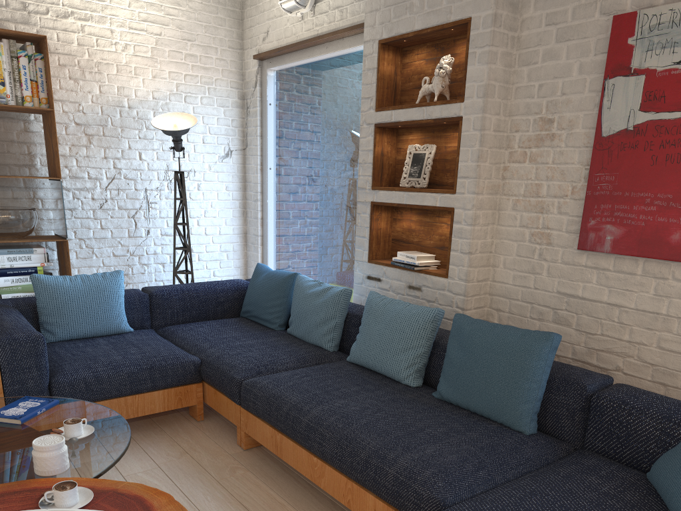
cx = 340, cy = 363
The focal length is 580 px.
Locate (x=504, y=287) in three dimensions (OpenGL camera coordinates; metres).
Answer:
(0.87, 0.40, -3.07)

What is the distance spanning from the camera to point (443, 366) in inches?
106

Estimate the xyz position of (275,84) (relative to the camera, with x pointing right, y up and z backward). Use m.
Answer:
(-0.52, 2.24, -4.66)

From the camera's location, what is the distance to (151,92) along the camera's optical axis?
4.45 meters

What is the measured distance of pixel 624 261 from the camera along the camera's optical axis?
254cm

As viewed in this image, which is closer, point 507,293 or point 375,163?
point 507,293

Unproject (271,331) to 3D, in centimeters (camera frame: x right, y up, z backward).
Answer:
(-46, 21, -380)

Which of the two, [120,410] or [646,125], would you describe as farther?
[120,410]

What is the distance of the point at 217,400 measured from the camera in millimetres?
3246

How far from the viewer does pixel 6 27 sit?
12.5 ft

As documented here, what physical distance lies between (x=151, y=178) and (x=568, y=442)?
3766 mm

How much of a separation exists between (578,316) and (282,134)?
2.99m

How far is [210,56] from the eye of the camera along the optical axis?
465 cm

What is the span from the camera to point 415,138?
3.40m

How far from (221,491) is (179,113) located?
3024 mm

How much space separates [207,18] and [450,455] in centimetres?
416

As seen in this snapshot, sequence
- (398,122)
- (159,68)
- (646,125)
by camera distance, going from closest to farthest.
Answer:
(646,125) → (398,122) → (159,68)

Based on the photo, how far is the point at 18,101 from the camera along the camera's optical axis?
3685 millimetres

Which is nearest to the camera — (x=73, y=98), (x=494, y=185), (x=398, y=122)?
(x=494, y=185)

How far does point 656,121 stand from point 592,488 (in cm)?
150

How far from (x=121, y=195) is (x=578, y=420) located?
3.77 meters

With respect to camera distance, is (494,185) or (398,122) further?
(398,122)

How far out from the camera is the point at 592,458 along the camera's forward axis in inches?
86.4
